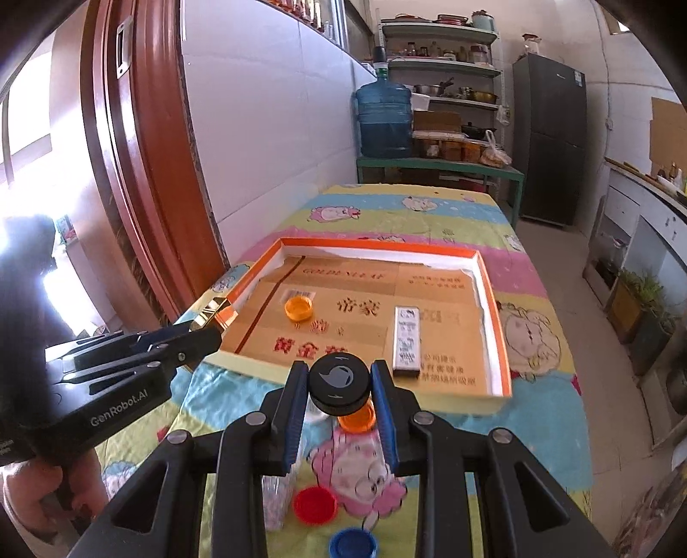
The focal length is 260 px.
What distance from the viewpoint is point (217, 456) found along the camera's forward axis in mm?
64

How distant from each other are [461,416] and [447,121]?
1.35 meters

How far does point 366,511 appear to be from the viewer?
0.460 feet

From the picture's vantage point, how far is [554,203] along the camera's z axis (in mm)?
1566

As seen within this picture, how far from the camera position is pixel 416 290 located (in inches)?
12.57

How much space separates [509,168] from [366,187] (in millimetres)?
852

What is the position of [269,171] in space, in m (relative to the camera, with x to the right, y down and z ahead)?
(-0.153, -0.275, 0.502)

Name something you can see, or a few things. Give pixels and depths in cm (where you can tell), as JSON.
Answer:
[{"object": "blue cap", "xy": [353, 544]}, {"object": "black round lid", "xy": [340, 378], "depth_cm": 11.7}, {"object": "clear plastic bottle", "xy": [275, 502]}, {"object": "red cap", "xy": [316, 504], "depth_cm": 14.4}]

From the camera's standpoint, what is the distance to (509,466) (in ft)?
0.17

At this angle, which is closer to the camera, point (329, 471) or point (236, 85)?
point (329, 471)

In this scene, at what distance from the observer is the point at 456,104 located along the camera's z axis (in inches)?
64.09

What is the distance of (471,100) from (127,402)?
252.3 centimetres

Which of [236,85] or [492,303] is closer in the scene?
[492,303]

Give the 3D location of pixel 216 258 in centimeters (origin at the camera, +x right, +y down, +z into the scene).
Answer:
(-20.7, -7.0, 40.3)

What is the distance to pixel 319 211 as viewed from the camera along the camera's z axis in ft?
1.94

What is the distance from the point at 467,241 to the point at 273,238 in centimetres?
36.5

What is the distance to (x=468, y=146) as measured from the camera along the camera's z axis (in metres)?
1.00
